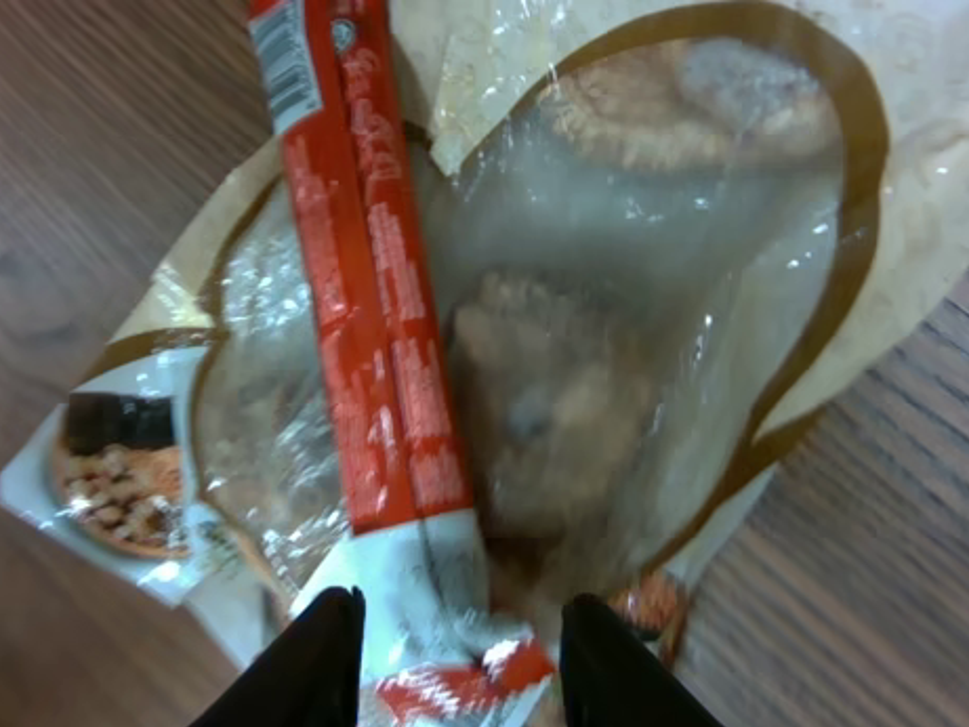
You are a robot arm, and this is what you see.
If the robot exchanged the positions of the small printed snack packet seen at x=118, y=473 and the red stick packet seen at x=370, y=316, would the red stick packet seen at x=370, y=316 appear on the right or left of the small printed snack packet seen at x=118, y=473?
[1] left
[2] right
[1] left
If paper is unrolled rightward across the image from beyond both, which of the small printed snack packet seen at x=118, y=473 or the red stick packet seen at x=370, y=316 vanishes under it first?
[1] the small printed snack packet
[2] the red stick packet
[1] the small printed snack packet
With y measured upward from the image's bottom edge, is the y of the small printed snack packet seen at x=118, y=473 less than the y of the red stick packet seen at x=370, y=316?
[1] yes
[2] no
[1] yes
